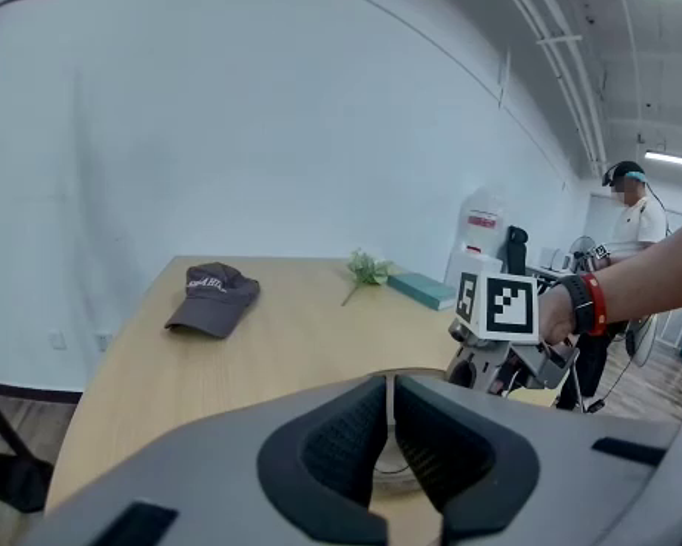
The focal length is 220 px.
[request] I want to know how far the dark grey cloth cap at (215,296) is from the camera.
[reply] 0.444 m
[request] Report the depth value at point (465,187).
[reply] 1.553 m
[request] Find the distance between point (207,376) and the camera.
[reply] 0.316 m
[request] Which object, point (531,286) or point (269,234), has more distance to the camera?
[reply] Point (269,234)
